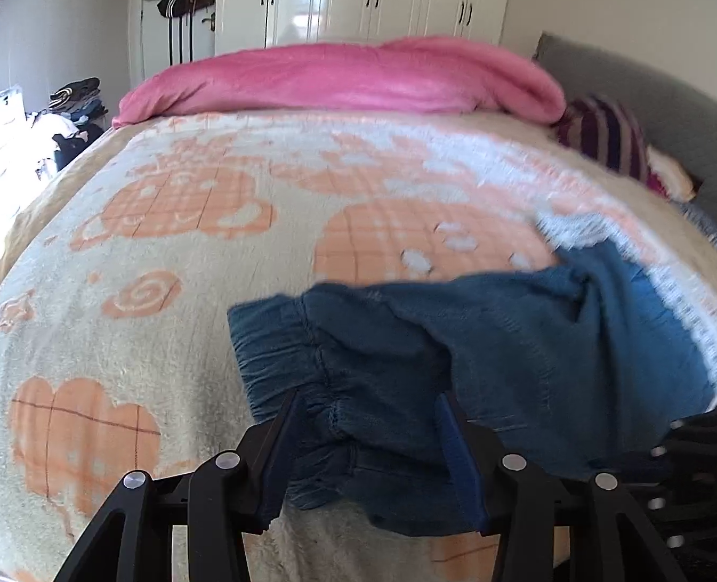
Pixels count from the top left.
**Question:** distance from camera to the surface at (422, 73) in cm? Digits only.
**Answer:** 79.5

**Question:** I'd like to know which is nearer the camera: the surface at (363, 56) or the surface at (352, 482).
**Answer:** surface at (352, 482)

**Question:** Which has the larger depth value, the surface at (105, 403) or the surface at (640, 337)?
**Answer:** surface at (640, 337)

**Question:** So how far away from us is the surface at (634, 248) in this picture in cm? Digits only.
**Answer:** 35.5

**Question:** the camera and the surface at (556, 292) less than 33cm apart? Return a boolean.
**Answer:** True

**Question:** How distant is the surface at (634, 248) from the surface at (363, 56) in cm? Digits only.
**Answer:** 108.6

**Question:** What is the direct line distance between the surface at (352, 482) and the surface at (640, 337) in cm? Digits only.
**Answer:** 30.1

